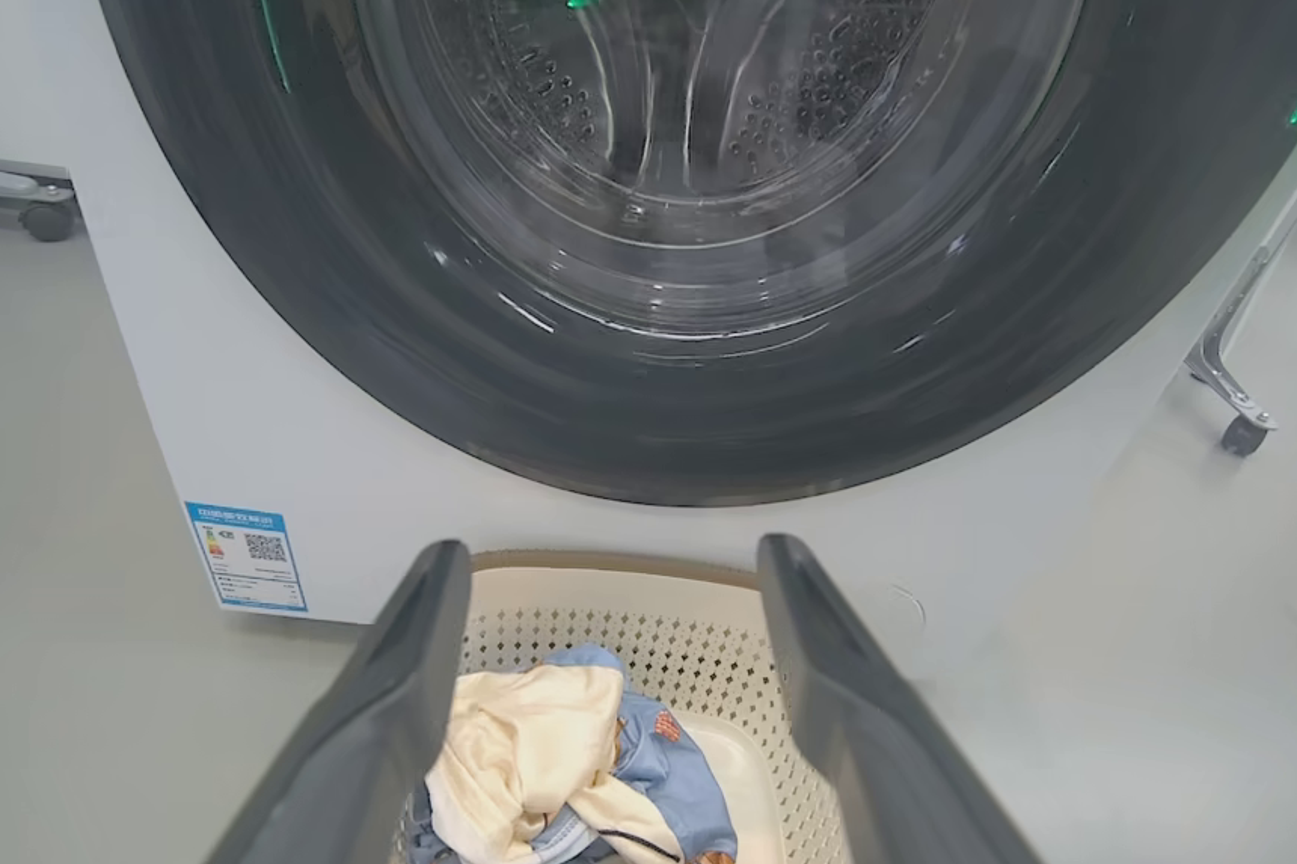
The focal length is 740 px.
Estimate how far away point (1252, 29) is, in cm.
25.8
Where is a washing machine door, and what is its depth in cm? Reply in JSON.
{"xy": [329, 308], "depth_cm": 36.1}
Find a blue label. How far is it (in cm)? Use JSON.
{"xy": [245, 560], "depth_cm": 52.2}
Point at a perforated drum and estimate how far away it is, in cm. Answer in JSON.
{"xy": [842, 65], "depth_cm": 34.6}
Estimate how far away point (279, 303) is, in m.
0.360
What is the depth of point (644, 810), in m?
0.408
